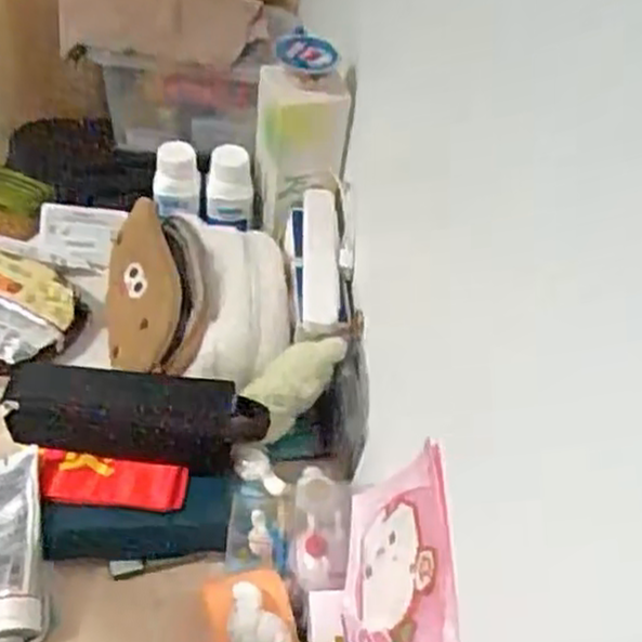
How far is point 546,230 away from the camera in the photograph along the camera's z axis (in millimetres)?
792

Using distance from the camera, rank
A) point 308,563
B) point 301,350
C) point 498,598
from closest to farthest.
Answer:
point 308,563 → point 301,350 → point 498,598

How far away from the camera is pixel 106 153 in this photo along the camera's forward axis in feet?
4.14

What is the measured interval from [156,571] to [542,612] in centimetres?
49.9

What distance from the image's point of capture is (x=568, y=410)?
87.4 cm

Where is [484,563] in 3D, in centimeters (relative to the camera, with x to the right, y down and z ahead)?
(19.5, 28.9, 97.3)

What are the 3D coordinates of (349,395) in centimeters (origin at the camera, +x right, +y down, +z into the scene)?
(2.4, 6.6, 72.8)

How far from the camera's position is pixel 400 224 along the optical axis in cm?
84.3

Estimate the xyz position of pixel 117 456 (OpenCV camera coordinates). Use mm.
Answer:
(-178, 118, 702)

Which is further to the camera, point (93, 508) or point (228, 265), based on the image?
point (228, 265)

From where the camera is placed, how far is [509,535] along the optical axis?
0.94 m

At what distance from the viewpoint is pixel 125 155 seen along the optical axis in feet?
4.09

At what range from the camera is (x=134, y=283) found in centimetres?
80.8

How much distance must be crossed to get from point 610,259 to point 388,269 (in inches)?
8.72

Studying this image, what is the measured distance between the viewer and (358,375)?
0.73 metres

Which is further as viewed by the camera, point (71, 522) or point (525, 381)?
point (525, 381)

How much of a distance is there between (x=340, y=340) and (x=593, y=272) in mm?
248

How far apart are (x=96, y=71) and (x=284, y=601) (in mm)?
816

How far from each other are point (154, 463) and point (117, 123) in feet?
2.21

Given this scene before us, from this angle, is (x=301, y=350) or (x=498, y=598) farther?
(x=498, y=598)

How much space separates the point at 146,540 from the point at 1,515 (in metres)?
0.13

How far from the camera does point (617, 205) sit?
735mm

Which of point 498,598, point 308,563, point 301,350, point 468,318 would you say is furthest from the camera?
point 498,598
